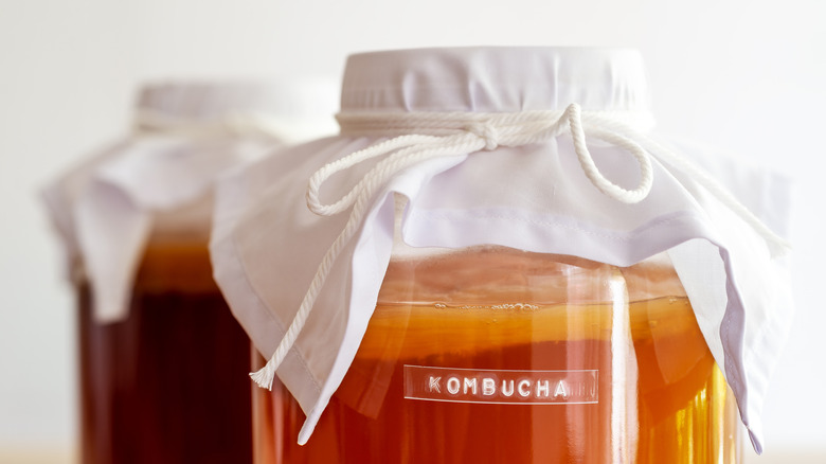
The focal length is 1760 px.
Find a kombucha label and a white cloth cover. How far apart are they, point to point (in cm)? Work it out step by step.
Kombucha label: pixel (500, 386), depth ≈ 58.5 cm
White cloth cover: pixel (499, 213), depth ≈ 58.2 cm
Difference in the image plane ≈ 5.7 cm
Depth difference = 58.5 - 58.2 = 0.3 cm
Distance = sqrt(difference in the image plane^2 + depth difference^2) = sqrt(5.7^2 + 0.3^2) = 5.7 cm
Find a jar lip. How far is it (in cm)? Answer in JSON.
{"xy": [496, 78], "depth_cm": 60.9}
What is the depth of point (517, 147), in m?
0.608
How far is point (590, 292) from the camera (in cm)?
59.2
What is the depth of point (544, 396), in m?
0.585
